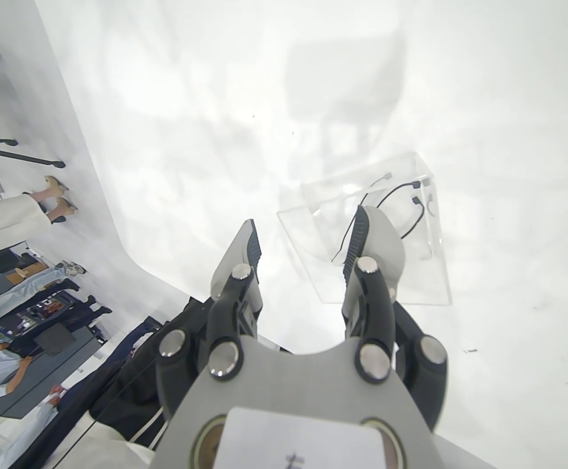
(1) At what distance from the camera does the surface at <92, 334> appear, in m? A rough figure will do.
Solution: Approximately 2.98 metres.
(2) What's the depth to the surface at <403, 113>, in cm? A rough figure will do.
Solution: Estimated at 12 centimetres.
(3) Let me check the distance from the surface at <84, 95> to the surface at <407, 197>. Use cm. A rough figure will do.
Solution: Estimated: 31 centimetres.
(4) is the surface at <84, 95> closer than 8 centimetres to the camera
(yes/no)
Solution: no
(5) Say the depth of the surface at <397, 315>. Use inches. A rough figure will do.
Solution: Somewhere near 3 inches.
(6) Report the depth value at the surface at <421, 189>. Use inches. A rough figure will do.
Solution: About 5 inches from the camera.
